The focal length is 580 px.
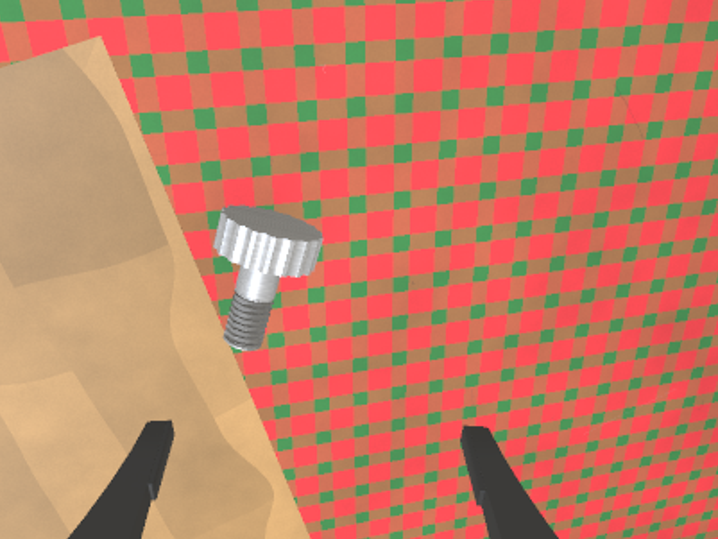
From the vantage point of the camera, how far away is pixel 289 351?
25.2 cm

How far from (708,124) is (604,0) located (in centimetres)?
7.8

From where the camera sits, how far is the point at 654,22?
0.802ft

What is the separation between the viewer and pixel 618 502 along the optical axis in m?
0.351

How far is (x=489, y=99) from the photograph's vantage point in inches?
9.30

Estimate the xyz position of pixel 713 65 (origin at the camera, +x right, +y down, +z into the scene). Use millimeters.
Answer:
(147, -84, 259)

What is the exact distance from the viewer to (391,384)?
0.273 metres

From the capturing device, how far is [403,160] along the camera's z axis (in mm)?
235

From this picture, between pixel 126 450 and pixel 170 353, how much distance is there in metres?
0.053

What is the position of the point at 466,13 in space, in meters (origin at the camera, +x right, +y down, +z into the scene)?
(0.038, -0.094, 0.221)

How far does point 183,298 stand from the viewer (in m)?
0.229

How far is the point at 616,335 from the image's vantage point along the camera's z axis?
0.987 ft
